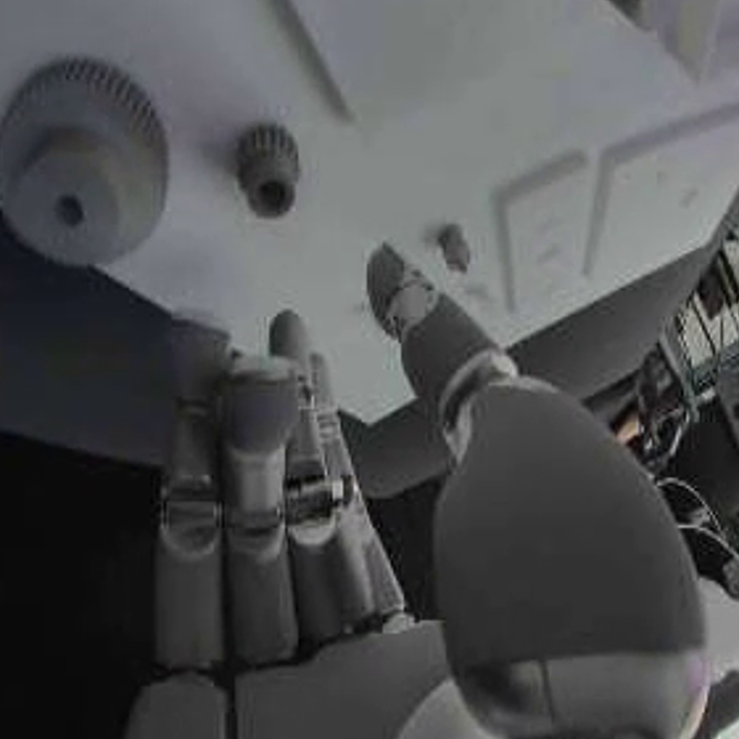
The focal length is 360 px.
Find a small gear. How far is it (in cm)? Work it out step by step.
Pixel: (270, 167)
Endpoints: (267, 125), (267, 217)
Span in the image = 217 - 125 = 92 px
Physical span: about 2.6 cm
Distance from the camera = focal length * physical span / span in the image = 360 * 2.6 / 92 = 10.2 cm
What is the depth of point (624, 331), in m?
0.416
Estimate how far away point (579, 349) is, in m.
0.414
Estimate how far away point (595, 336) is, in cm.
39.2
